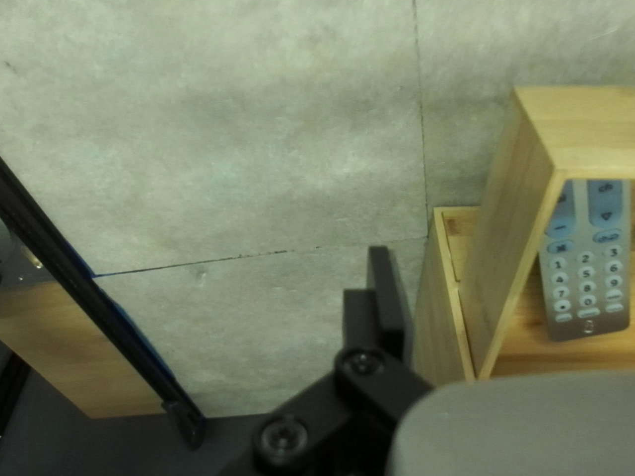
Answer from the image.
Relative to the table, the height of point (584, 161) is 142 millimeters.
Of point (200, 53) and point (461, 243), point (461, 243) is higher.
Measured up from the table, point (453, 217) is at 19 millimeters.
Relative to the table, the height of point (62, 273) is 15 millimeters.
